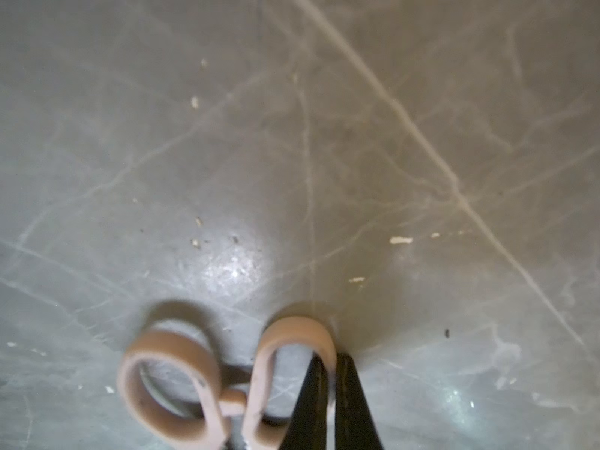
Let me know the depth of the spot at pixel <295, 384>. Answer in cm. Answer in JSON.
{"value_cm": 9.4}

So which is further, the spot at pixel <434, 133> or the spot at pixel <130, 285>? Answer in JSON.
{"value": "spot at pixel <130, 285>"}

How far is the spot at pixel <492, 270> from the spot at pixel <434, 133>? Answer in cm. Answer in JSON.
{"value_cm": 4.3}

Find the distance between the spot at pixel <492, 270> and the camera. Answer in cm. Answer in JSON.
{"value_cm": 6.8}

